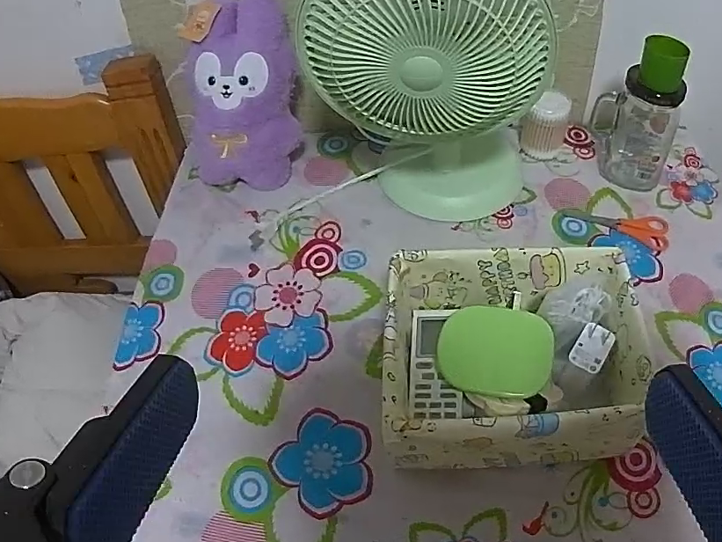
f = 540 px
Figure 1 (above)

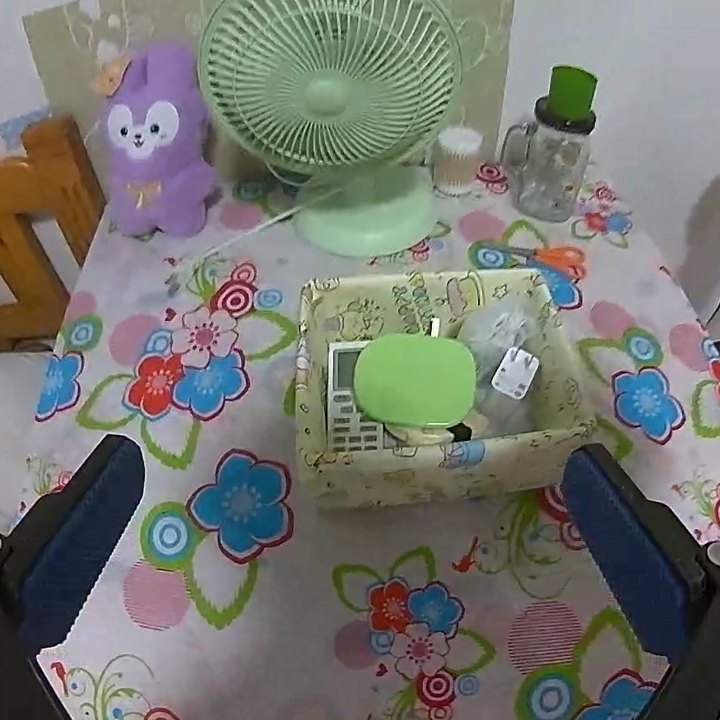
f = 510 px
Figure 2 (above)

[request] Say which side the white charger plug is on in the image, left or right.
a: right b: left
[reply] a
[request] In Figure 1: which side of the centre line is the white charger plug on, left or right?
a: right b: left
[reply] a
